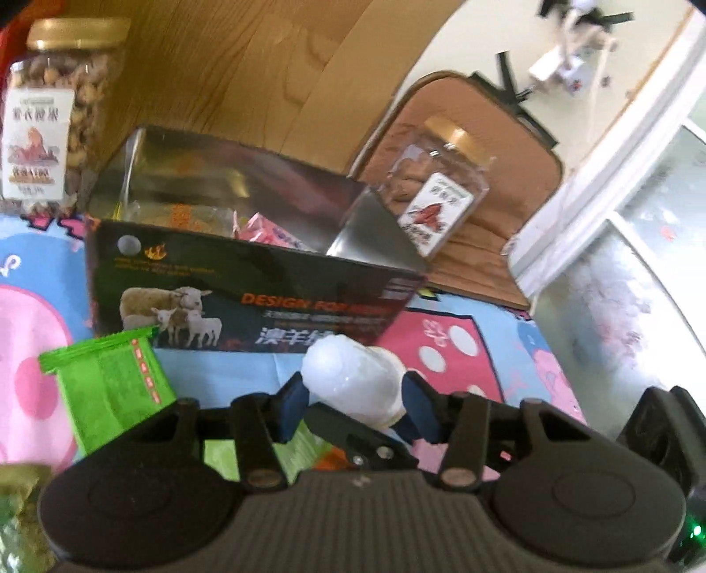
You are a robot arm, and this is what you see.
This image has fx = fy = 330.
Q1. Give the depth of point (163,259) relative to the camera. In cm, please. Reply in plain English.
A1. Point (163,259) sits 12.1 cm from the camera.

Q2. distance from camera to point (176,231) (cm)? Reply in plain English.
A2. The depth of point (176,231) is 11.6 cm.

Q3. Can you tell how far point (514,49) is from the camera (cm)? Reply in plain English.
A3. Point (514,49) has a depth from the camera of 29.1 cm.

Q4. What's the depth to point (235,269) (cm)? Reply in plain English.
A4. Point (235,269) is at a depth of 14.2 cm.

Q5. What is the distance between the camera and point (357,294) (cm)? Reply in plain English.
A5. The camera's distance to point (357,294) comes out to 18.9 cm.

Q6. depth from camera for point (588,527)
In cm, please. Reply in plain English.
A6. Point (588,527) is at a depth of 3.7 cm.

